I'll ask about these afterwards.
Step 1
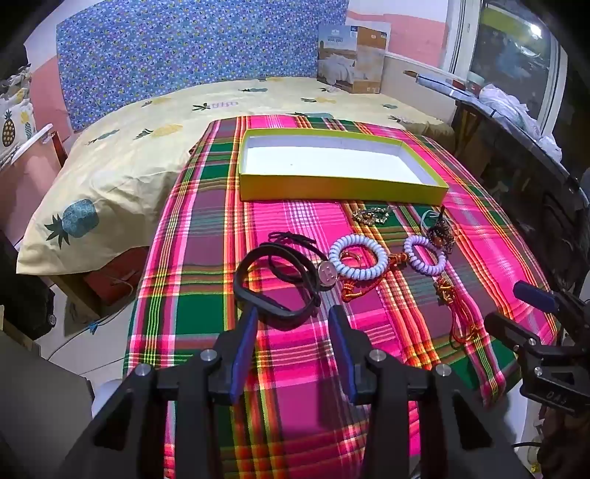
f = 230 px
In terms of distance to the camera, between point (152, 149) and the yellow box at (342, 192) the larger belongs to point (152, 149).
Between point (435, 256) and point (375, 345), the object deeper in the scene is point (435, 256).
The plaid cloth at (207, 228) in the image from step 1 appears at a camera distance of 8.3 in.
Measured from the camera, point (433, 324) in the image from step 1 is 6.3 in away.
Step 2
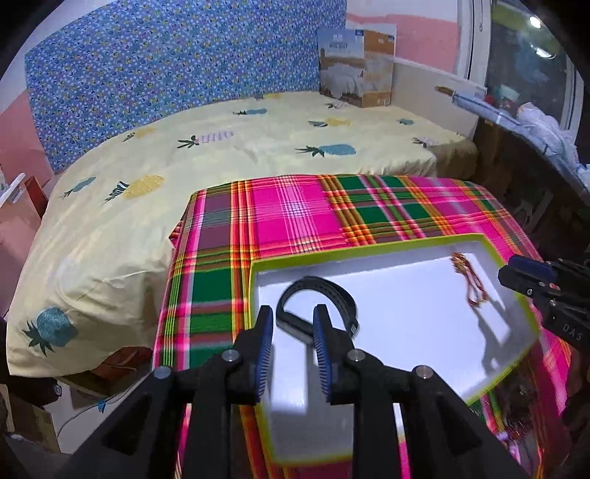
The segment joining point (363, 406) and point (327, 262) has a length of 5.8 in.
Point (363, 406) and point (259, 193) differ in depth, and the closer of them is point (363, 406).
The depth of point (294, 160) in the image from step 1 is 12.1 in.
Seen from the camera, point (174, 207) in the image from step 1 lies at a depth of 9.0 in.
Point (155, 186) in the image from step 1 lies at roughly 17.1 in from the camera.
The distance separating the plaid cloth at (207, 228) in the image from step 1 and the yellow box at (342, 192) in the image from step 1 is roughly 6.0 in.
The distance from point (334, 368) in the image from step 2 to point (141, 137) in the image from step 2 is 42.9 in.
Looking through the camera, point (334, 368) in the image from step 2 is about 2.9 in away.
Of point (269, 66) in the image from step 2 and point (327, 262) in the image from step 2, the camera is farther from point (269, 66) in the image from step 2.
